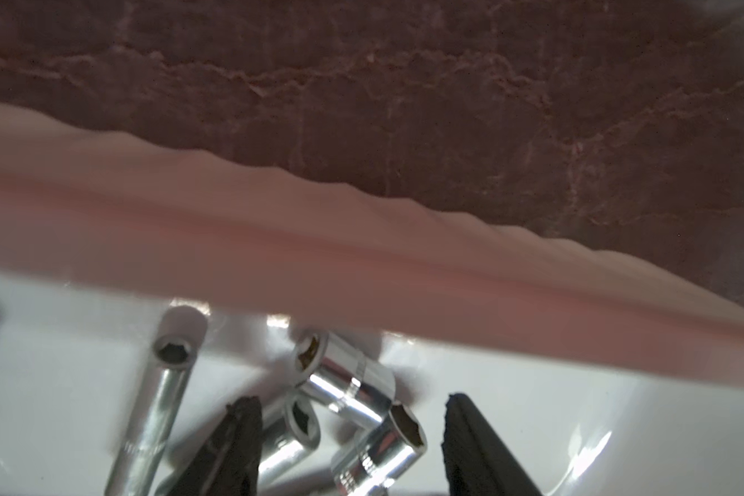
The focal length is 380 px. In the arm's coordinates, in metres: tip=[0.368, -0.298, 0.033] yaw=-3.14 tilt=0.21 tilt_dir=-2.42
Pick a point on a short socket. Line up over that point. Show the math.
Short socket: at (380, 453)
Where the gripper would land: (350, 404)
Gap right in the picture: about 0.009 m
Gap up in the picture: about -0.023 m
Picture right, in the arm's axes = (cos(yaw), sin(yaw)) = (cos(-3.14), sin(-3.14)) = (-1.000, -0.002)
Picture up, in the arm's axes = (-sin(yaw), cos(yaw)) = (0.002, -1.000)
Move = gap right * picture right + gap up * picture up = 0.009 * (-1.000, -0.002) + (-0.023) * (0.002, -1.000) = (-0.009, 0.023) m
Goal = tip + move = (0.368, -0.298) + (-0.009, 0.023) = (0.359, -0.275) m
Length of the move = sqrt((-0.009)^2 + 0.023^2) = 0.025 m
Lined up already (within 0.02 m)? 0.025 >= 0.02, so no
